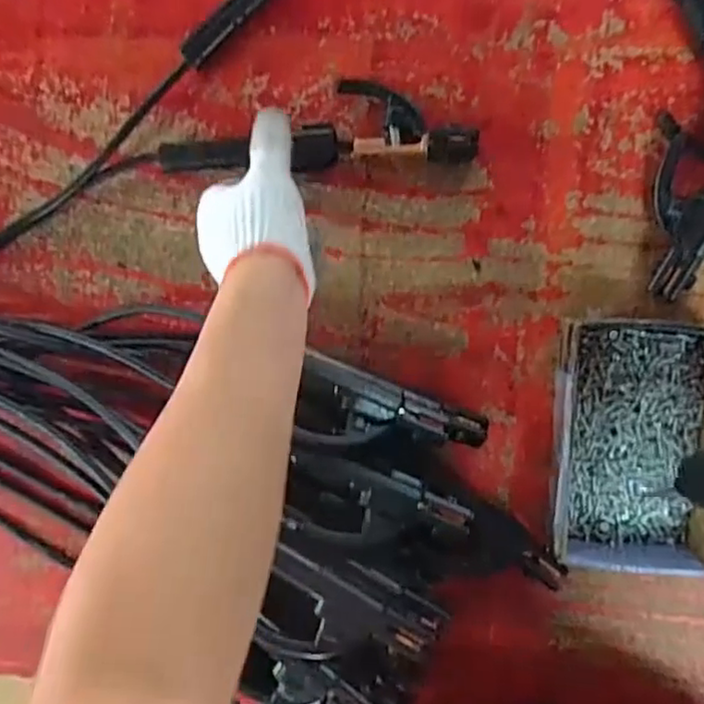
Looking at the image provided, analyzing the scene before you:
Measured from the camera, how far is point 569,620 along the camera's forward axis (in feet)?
1.967

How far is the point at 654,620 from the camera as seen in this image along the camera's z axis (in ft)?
1.966

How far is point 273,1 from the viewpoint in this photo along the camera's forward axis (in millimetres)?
564

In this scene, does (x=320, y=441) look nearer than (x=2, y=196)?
Yes

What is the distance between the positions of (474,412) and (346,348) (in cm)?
12.6

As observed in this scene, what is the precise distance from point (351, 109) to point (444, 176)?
0.102 m

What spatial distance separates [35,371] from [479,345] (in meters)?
0.404

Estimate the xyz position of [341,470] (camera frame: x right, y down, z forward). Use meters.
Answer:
(-0.009, 0.094, 0.524)

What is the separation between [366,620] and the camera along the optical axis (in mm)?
493

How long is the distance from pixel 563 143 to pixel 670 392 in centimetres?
22.9

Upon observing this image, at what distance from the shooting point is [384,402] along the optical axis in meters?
0.534

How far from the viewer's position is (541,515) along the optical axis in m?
0.591

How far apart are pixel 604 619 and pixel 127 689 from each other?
1.533 feet

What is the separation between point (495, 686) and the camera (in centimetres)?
58.7

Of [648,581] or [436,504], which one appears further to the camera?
[648,581]

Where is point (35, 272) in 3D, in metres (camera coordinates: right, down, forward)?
(-0.301, -0.076, 0.616)

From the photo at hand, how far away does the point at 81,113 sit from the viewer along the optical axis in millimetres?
598

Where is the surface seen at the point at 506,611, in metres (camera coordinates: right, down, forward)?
(0.138, 0.230, 0.593)

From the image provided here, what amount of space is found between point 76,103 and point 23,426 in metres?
0.302

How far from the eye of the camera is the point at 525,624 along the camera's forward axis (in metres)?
0.590

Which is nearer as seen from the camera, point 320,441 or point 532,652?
point 320,441
